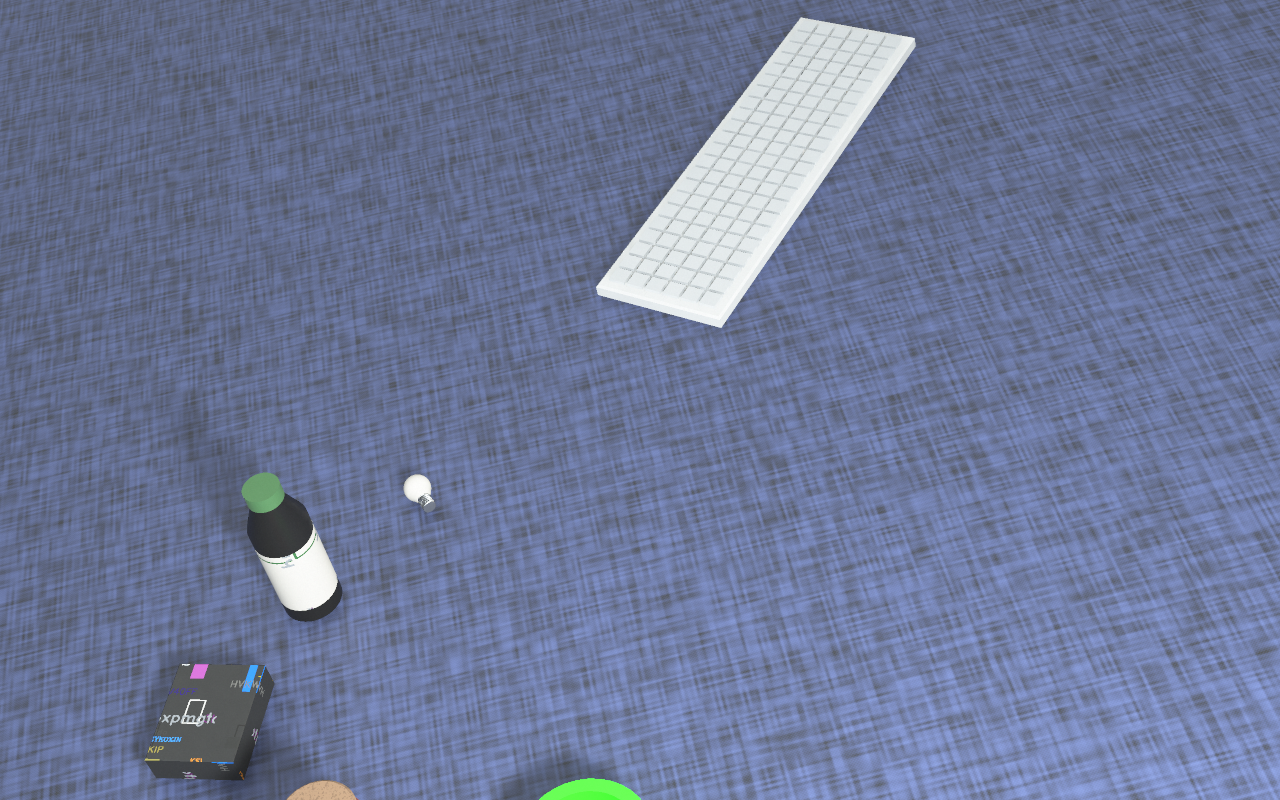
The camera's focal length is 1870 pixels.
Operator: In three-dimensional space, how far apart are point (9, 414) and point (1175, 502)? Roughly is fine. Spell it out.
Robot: one hundred six centimetres
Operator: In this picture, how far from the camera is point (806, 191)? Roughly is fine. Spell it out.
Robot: one hundred seventy-seven centimetres
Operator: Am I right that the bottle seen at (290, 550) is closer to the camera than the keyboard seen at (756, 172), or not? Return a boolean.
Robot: true
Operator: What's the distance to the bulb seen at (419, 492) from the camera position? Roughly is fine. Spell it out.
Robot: one hundred fifty-seven centimetres
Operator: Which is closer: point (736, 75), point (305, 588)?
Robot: point (305, 588)
